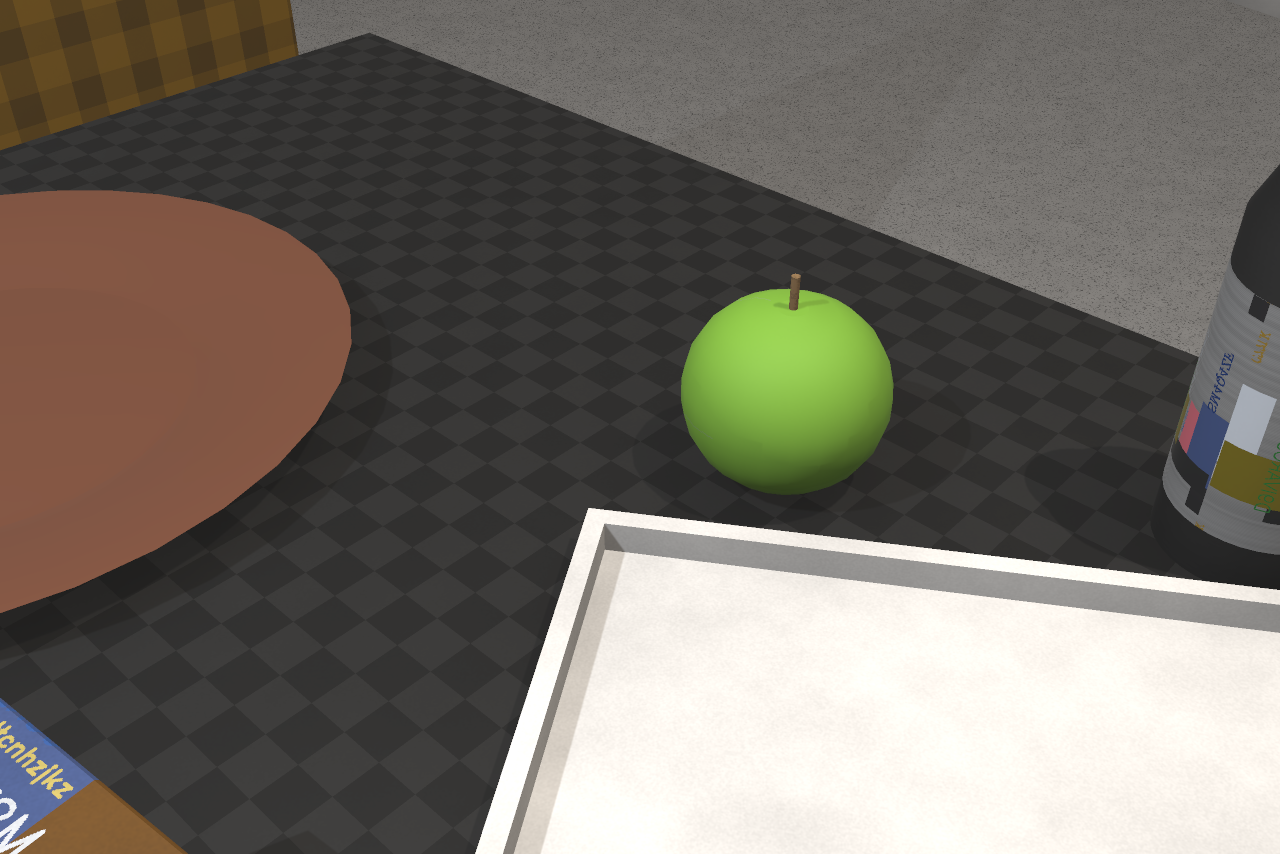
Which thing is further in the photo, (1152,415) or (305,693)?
(1152,415)

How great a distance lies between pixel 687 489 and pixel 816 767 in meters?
0.107

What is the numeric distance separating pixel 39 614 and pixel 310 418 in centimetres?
8.9

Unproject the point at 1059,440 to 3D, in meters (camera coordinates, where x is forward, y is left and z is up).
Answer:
(0.401, -0.130, -0.004)

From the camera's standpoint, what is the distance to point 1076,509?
374 mm

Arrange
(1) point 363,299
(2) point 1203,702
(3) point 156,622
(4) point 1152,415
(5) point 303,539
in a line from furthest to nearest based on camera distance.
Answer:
(1) point 363,299 > (4) point 1152,415 > (5) point 303,539 > (3) point 156,622 > (2) point 1203,702

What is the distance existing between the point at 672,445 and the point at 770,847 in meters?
0.147

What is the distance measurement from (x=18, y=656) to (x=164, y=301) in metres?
0.164

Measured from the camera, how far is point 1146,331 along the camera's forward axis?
2.171 m

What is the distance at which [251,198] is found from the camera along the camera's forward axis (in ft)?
1.743

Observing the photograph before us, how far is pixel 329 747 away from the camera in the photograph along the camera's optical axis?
0.999ft

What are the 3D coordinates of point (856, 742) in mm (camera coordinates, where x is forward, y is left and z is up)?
(302, -50, -73)

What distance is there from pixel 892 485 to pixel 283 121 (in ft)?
1.161

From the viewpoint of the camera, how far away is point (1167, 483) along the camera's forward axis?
35.6 centimetres

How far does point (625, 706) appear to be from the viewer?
31.1cm

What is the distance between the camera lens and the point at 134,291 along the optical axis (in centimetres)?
46.1

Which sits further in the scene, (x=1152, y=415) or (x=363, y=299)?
(x=363, y=299)

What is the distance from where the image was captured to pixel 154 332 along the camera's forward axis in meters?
0.442

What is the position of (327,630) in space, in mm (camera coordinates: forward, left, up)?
(335, 81, -53)

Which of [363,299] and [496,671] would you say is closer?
[496,671]

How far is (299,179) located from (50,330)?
0.138 m

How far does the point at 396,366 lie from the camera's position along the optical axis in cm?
43.3

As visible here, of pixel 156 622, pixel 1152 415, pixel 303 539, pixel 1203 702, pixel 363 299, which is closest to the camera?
pixel 1203 702
